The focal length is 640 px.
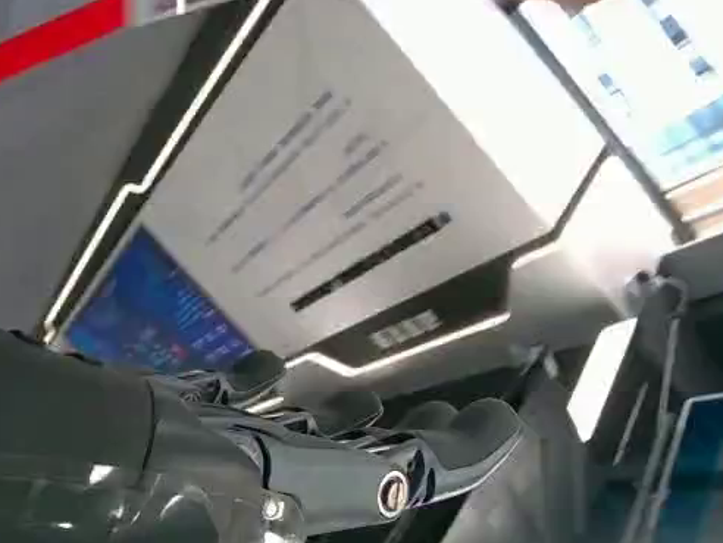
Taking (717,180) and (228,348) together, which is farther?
(228,348)

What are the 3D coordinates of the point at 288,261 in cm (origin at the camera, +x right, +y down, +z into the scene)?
(-51.0, -7.4, 444.3)

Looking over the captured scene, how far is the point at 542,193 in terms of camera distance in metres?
3.319

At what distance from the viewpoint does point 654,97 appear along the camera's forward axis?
3.569m

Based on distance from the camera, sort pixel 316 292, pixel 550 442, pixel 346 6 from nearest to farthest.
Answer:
pixel 550 442, pixel 346 6, pixel 316 292

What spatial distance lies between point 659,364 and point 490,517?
1.962 meters

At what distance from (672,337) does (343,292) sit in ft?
6.692

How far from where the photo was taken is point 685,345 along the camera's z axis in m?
3.358

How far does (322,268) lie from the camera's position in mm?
4324

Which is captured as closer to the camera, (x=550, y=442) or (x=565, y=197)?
(x=550, y=442)

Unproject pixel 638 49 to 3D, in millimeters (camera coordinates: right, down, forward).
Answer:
(1528, -1227, 3478)

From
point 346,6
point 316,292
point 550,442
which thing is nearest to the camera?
point 550,442

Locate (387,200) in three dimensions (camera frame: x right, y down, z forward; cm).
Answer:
(14.8, -41.3, 371.5)

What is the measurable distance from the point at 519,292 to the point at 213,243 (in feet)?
7.628

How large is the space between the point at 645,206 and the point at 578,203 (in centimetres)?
57.4

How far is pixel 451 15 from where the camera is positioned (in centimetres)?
340.4

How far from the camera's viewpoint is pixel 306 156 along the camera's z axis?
382.9 cm

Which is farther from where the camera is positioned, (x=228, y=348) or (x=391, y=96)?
(x=228, y=348)

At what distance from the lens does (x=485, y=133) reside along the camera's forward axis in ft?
10.637

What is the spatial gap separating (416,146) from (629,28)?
1344 millimetres

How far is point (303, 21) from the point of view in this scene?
10.888 feet

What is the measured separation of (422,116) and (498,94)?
45.1 cm

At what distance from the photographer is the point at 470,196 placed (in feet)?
11.195
